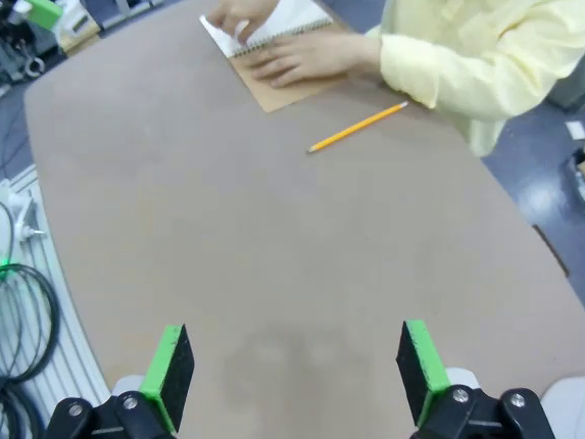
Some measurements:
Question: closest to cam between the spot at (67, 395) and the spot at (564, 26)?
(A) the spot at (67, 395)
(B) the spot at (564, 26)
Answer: B

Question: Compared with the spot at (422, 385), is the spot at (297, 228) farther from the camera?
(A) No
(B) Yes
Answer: B

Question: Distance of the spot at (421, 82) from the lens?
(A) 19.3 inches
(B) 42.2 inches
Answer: A

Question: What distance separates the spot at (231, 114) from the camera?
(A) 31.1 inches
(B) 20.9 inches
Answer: B

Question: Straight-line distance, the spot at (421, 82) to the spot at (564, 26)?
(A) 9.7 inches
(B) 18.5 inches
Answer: A

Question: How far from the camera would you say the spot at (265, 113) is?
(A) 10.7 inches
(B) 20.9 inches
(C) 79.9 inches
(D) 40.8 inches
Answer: B

